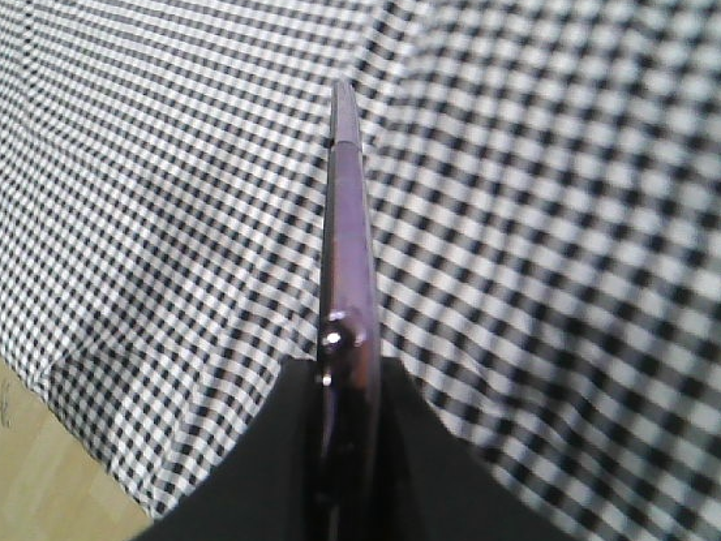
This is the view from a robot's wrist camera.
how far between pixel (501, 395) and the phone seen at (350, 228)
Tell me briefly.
The distance is about 24.9 cm.
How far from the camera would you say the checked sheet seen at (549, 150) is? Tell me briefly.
39.1 cm, roughly.
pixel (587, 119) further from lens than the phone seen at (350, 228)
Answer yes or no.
Yes
